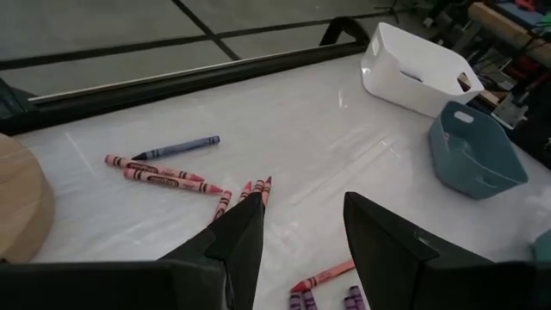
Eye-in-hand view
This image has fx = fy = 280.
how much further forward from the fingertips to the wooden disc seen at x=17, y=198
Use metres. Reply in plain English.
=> For the fingertips to be even with the wooden disc seen at x=17, y=198, the arm must advance 0.067 m.
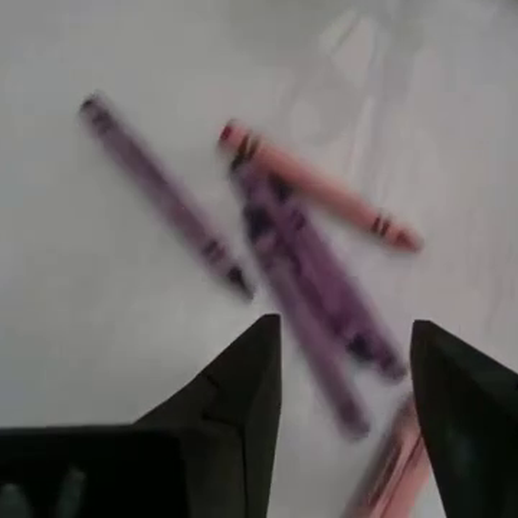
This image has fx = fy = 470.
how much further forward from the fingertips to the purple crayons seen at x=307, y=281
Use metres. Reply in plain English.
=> For the fingertips to be even with the purple crayons seen at x=307, y=281, the arm must advance 0.066 m.
